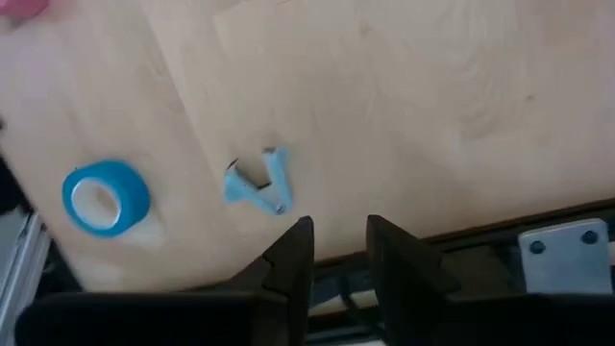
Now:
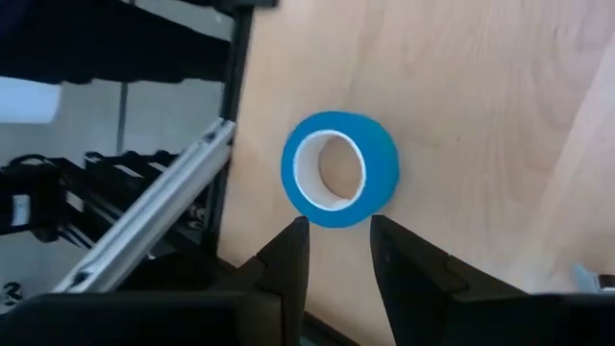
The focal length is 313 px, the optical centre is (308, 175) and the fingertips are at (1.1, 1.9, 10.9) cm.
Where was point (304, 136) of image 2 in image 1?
[69, 192]
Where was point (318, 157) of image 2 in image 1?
[94, 194]
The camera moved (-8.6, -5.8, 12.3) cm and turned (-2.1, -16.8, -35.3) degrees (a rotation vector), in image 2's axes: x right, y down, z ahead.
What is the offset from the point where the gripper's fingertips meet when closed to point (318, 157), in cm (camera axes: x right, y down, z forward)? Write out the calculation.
Same point in image 1: (94, 194)
Lens distortion: small
Without the rotation = (94, 194) rotated by (2.1, 16.8, 35.3) degrees = (230, 96)
Shift in x = 230 - 318 = -88 px
Pixels from centre = 230 - 308 = -78 px
Depth = (focal length * move right - pixels from centre * move ahead) / shift = (313 * (-8.6) - (-78) * 12.3) / (-88) = (-2691.8 - (-959.4)) / (-88) = -1732.4 / (-88) = 19.7 cm
Right of the camera = (x - centre x) * depth / focal length = (318 - 308) * 19.7 / 313 = 0.6 cm
Down from the camera = (y - centre y) * depth / focal length = (157 - 175) * 19.7 / 313 = -1.1 cm
Offset = (right, down, depth) - fingertips = (0.6, -1.1, 19.7) - (1.1, 1.9, 10.9) = (-0.5, -3.0, 8.8) cm
Between the fingers? no
